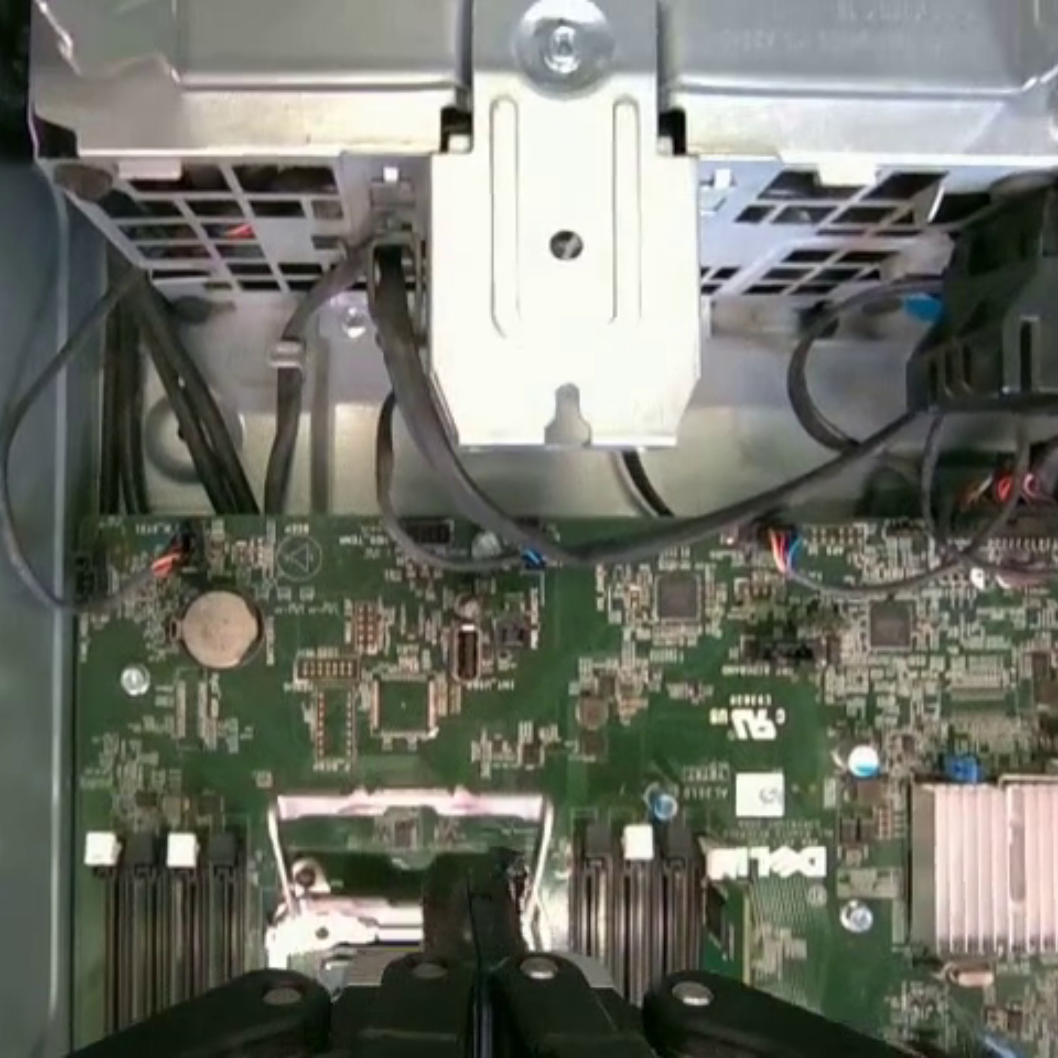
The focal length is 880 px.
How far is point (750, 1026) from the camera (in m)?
0.095
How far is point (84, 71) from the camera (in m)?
0.158
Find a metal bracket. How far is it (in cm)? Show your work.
Location: (563, 230)
Endpoints: (430, 223), (697, 223)
Span in pixels = 697 - 430 = 267 px
True span ≈ 4.8 cm
Distance = focal length * true span / span in pixels = 880 * 4.8 / 267 = 15.8 cm
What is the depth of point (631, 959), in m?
0.231
